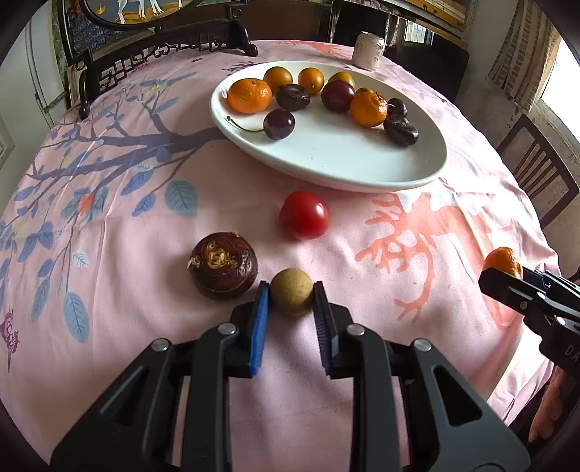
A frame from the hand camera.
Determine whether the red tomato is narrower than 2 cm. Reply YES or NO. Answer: NO
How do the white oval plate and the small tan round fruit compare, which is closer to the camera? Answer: The small tan round fruit
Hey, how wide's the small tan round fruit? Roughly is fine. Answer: 2 cm
